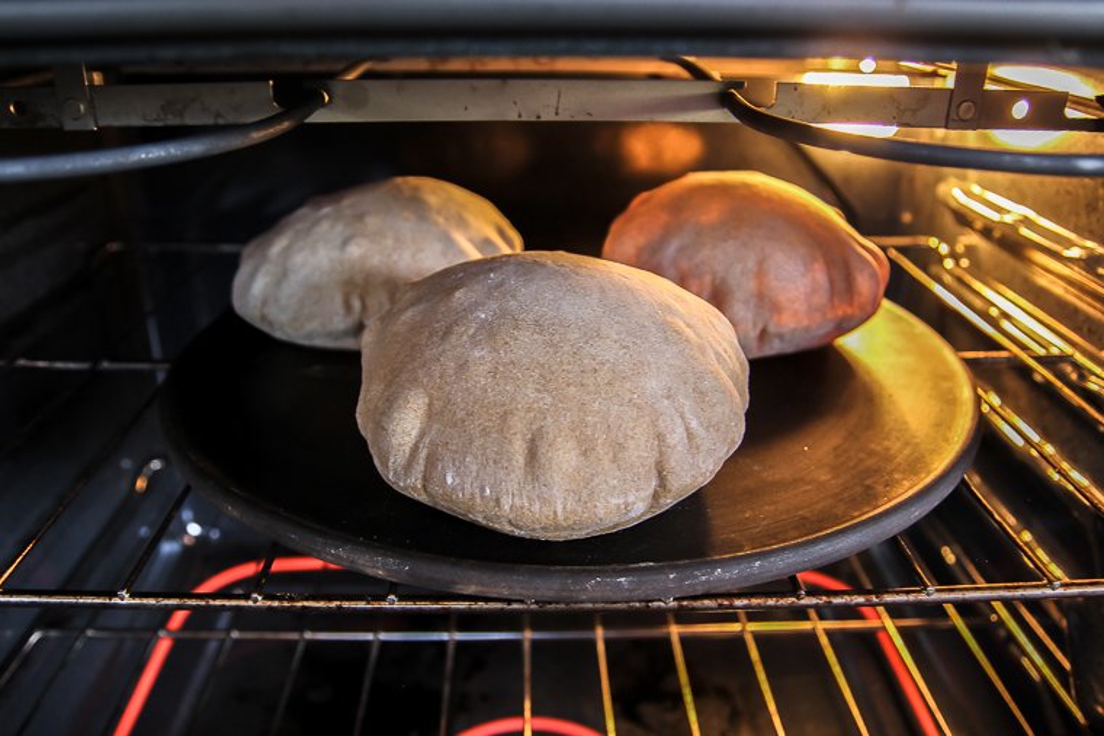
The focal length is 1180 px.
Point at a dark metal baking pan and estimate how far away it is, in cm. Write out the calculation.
Location: (713, 540)
Endpoints: (185, 471), (963, 471)
Size in pixels = 963 - 185 = 778 px
Real size ≈ 34.0 cm
Depth = focal length × real size / size in pixels = 1180 × 34.0 / 778 = 51.6 cm
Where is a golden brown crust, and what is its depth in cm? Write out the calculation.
Location: (754, 256)
Endpoints: (626, 209), (879, 302)
Size in pixels = √((879 - 626)² + (302 - 209)²) = 270 px
Real size ≈ 13.6 cm
Depth = focal length × real size / size in pixels = 1180 × 13.6 / 270 = 59.4 cm
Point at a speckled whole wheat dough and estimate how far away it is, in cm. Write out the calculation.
Location: (551, 392)
Endpoints: (362, 389), (745, 398)
Size in pixels = √((745 - 362)² + (398 - 389)²) = 383 px
Real size ≈ 15.5 cm
Depth = focal length × real size / size in pixels = 1180 × 15.5 / 383 = 47.8 cm
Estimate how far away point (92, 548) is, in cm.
66.4
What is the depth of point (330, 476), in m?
0.518
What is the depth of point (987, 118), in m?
0.510
